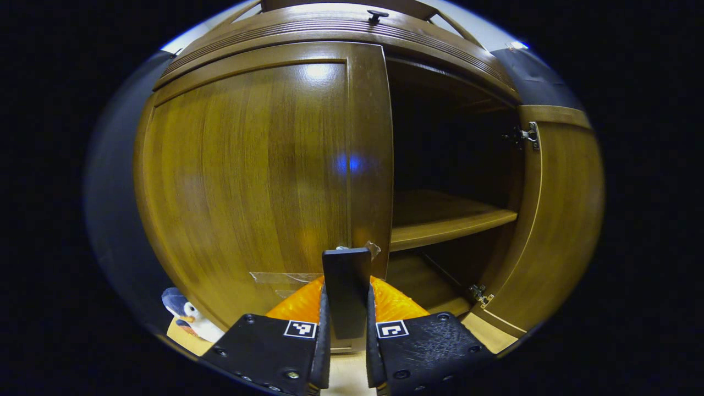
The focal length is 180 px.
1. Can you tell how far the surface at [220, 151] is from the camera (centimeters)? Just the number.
10.1
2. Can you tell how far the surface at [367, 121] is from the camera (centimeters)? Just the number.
11.7
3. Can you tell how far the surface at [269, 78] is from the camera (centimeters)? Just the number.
9.2
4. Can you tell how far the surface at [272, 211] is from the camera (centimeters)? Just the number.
12.1
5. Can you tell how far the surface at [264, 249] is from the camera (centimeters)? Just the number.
12.8
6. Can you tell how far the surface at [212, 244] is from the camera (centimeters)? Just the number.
11.7
